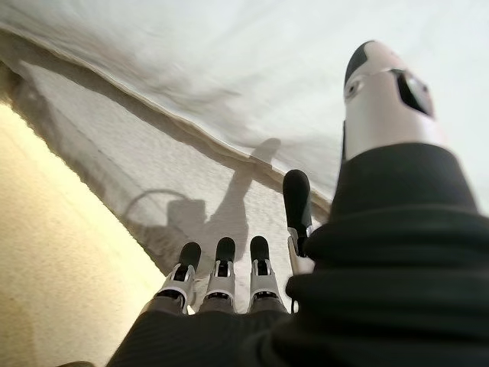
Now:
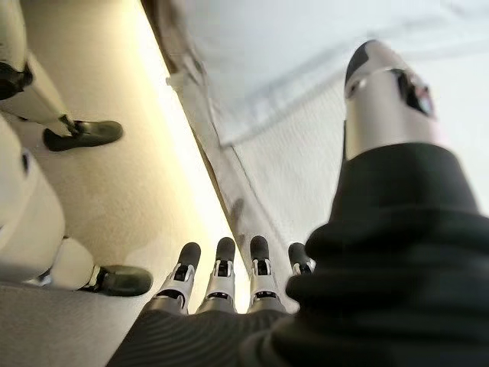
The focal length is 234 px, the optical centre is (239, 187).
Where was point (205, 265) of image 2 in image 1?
hidden
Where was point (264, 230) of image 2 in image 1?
hidden
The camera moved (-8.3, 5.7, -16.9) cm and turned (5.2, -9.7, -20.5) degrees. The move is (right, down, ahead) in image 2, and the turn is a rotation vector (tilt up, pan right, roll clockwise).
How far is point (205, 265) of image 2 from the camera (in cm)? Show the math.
In image 1: hidden, so can't triangulate
Depth: about 56.7 cm
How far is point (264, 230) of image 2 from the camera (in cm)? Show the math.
In image 1: hidden, so can't triangulate
Depth: about 41.4 cm
